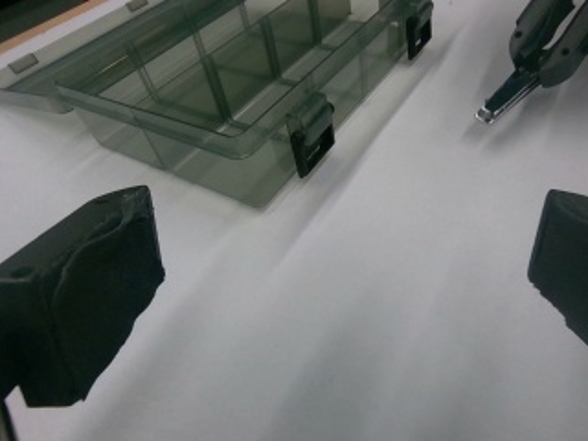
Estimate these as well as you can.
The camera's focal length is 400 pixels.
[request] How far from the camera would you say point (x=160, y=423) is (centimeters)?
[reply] Roughly 12.6 cm from the viewpoint.
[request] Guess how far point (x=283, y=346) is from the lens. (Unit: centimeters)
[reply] That's 13.6 cm.
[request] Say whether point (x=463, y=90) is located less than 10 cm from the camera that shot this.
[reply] no
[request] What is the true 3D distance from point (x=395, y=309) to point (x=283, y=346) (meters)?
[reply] It comes to 0.041 m.
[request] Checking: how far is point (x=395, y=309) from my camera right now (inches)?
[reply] About 5.4 in from the camera.
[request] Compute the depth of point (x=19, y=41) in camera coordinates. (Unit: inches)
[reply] About 17.4 in.
